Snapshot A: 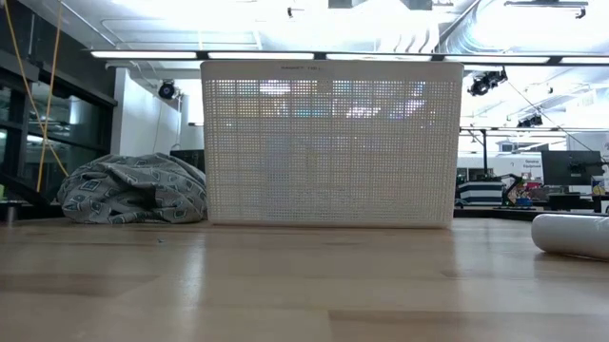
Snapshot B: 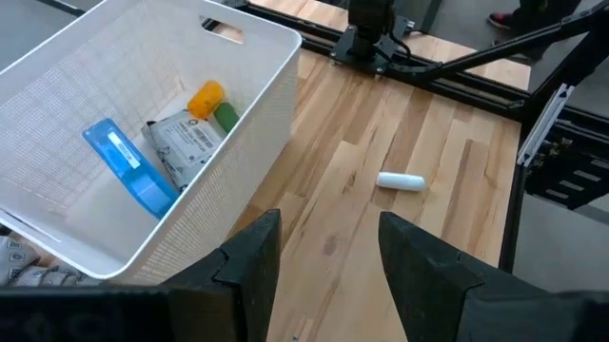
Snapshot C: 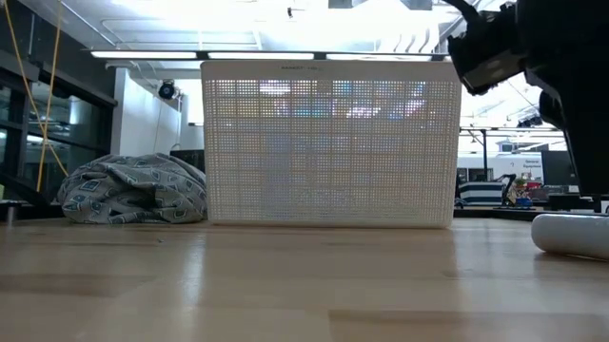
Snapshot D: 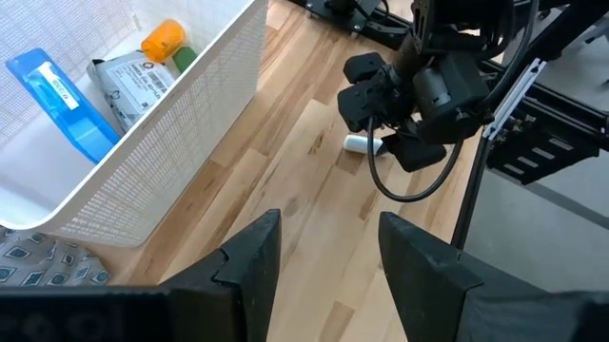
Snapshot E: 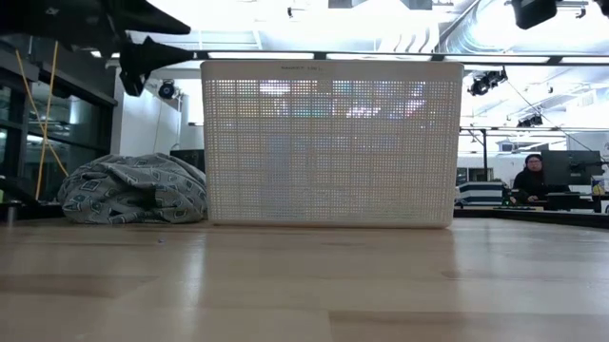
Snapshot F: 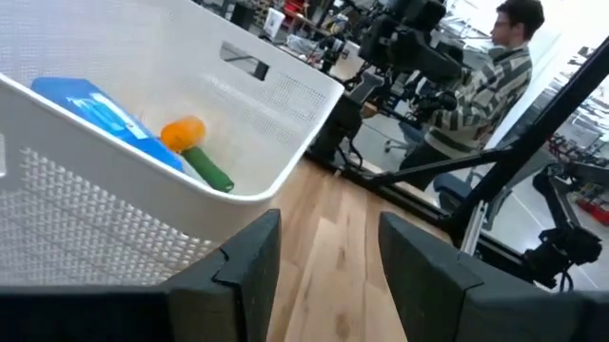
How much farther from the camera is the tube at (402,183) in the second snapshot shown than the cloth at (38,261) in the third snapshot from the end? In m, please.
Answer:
0.155 meters
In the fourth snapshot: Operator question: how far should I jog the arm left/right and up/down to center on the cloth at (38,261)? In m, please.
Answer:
0.342 meters to the left, 0.176 meters down
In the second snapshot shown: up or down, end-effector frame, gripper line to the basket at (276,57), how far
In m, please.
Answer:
0.062 meters up
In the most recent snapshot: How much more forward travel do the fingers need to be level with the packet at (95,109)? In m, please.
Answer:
0.163 meters
